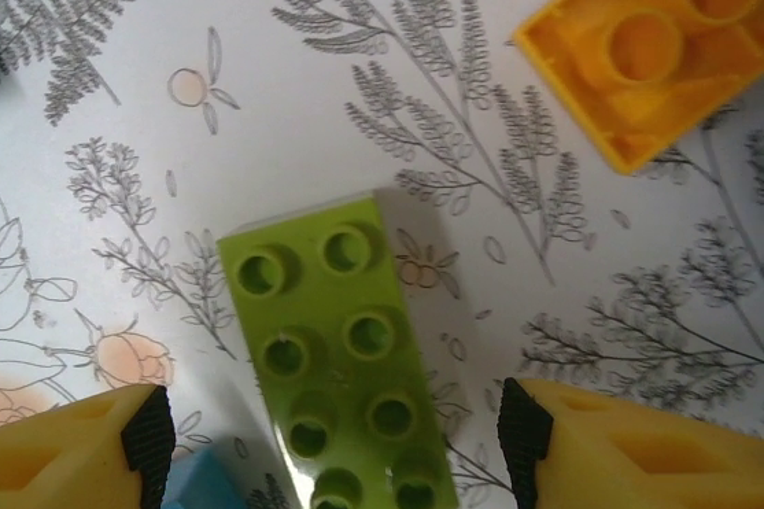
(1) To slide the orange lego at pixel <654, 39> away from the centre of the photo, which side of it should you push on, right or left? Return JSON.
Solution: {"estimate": "left"}
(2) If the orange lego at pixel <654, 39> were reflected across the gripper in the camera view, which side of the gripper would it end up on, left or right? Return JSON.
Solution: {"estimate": "left"}
